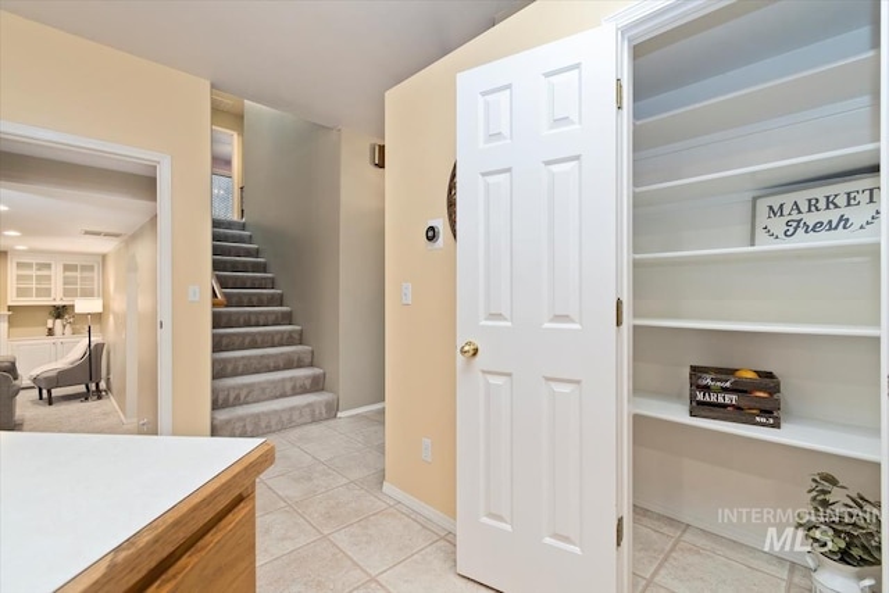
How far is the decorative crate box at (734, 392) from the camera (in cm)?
172.3
